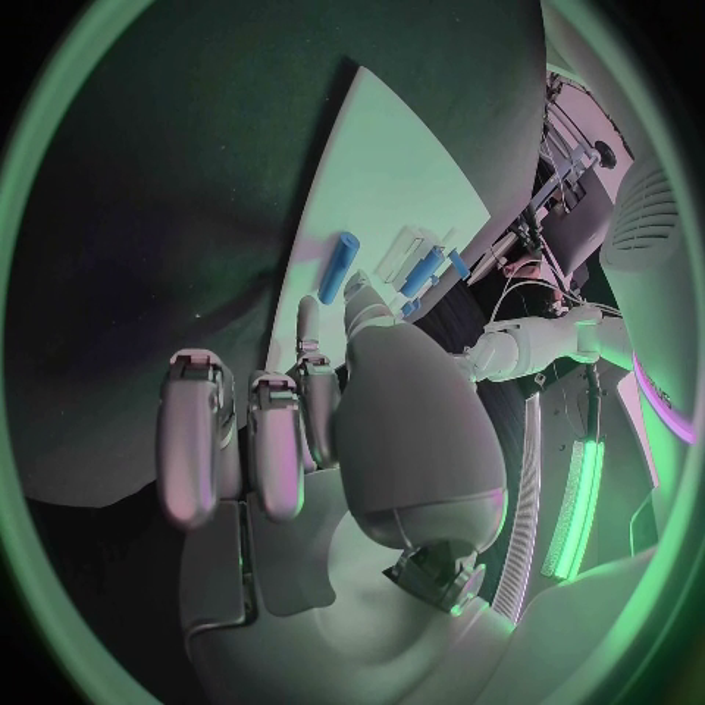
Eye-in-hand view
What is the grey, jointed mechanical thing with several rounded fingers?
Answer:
A robot hand
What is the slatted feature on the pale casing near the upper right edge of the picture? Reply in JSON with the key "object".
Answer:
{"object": "vent"}
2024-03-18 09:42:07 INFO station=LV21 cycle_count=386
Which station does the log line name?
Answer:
The log line names station LV21.
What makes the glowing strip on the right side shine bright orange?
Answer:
The glowing strip isn't orange; it shines green.
How far into the scene is the spot at (193, 251), counting from the camera?
Answer:
7.4cm
Could you estimate how much farther the spot at (384, 246) is from the camera than the blue peg @ (340, 268)?
Answer:
3.9cm
What's the camera's distance to the spot at (398, 243)?
Answer:
17.4cm
What is the direct line distance between the blue peg @ (340, 268) and the spot at (193, 251)?
Answer:
8.8cm
